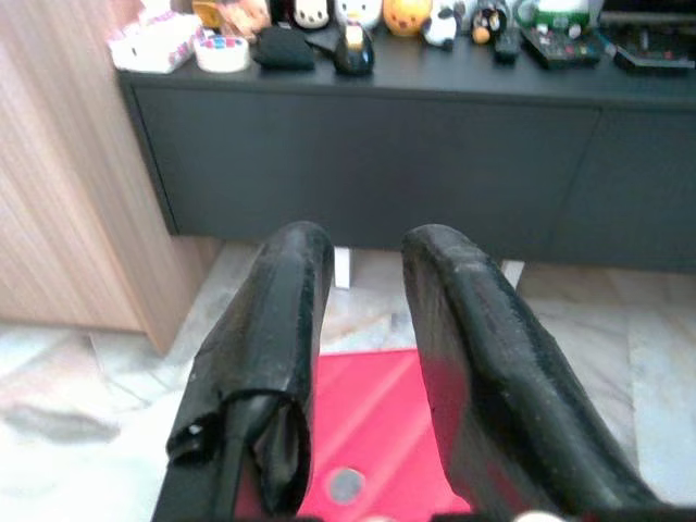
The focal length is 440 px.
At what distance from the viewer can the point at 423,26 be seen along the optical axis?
876mm

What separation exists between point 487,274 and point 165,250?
38.07 inches

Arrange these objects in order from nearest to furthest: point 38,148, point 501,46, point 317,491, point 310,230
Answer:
1. point 310,230
2. point 317,491
3. point 38,148
4. point 501,46

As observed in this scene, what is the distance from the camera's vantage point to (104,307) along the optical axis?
34.83 inches

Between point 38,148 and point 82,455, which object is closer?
point 38,148

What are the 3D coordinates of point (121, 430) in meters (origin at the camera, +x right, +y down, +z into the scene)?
(-0.445, 0.338, 0.857)

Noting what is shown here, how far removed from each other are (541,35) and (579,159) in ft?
0.952

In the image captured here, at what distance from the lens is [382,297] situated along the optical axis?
112.8 cm

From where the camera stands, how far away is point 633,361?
987mm

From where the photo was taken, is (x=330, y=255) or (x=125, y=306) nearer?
(x=330, y=255)

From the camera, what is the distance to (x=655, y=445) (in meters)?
0.846

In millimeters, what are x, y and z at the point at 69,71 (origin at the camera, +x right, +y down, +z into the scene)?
(-404, -270, 630)

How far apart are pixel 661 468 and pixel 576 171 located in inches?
22.73

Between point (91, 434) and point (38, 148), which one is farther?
point (91, 434)

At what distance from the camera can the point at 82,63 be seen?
65.4cm

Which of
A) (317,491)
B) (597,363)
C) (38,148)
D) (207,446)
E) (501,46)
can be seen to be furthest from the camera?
(597,363)

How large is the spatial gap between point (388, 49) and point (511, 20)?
30.8cm

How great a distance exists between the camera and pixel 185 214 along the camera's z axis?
0.912 metres

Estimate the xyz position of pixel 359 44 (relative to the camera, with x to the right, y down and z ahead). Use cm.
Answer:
(1.8, -34.6, 70.8)

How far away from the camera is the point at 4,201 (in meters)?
0.716

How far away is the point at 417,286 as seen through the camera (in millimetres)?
89

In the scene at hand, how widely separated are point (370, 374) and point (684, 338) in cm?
99.1

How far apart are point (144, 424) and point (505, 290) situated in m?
0.962
